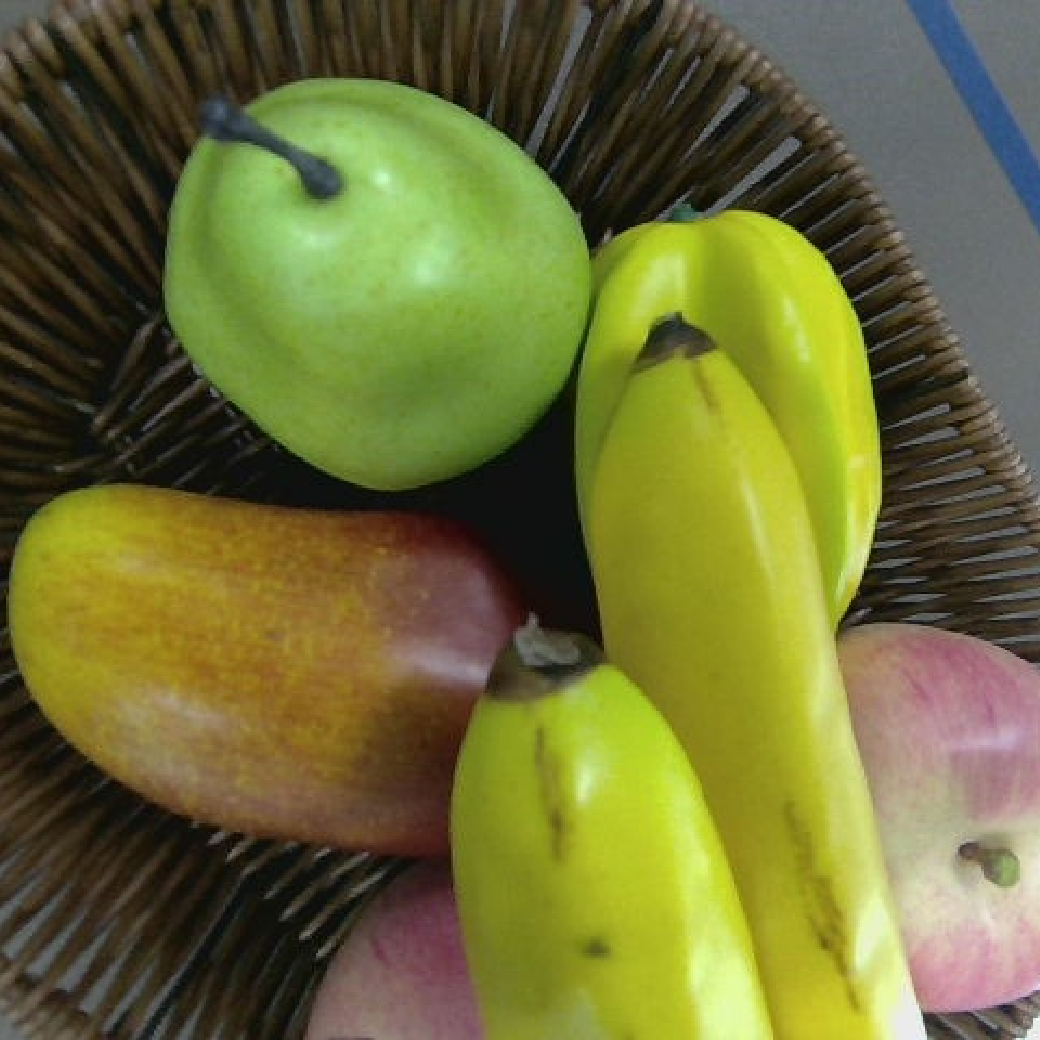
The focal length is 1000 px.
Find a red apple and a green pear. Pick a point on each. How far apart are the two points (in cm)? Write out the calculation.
Red apple: pixel (999, 800), depth ≈ 19.7 cm
Green pear: pixel (380, 287), depth ≈ 14.0 cm
Difference in the image plane ≈ 14.2 cm
Depth difference = 19.7 − 14.0 = 5.7 cm
Straight-line distance = √(difference in the image plane² + depth difference²) = √(14.2² + 5.7²) = 15.3 cm
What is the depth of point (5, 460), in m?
0.193
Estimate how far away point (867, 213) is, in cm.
21.1
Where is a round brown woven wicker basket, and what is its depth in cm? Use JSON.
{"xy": [100, 915], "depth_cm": 19.4}
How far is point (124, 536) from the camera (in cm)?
16.9
